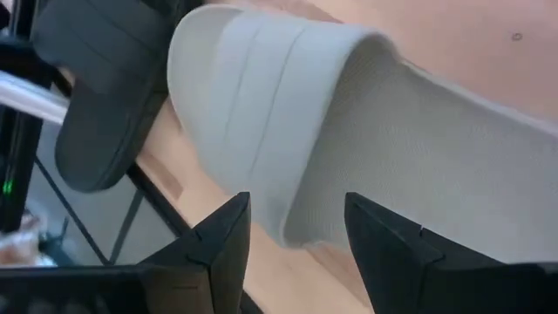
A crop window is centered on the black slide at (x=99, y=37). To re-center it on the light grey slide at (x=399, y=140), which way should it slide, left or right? right
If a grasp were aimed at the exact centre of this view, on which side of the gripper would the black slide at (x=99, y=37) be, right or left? left
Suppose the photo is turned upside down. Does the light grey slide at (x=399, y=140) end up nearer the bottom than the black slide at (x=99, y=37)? no
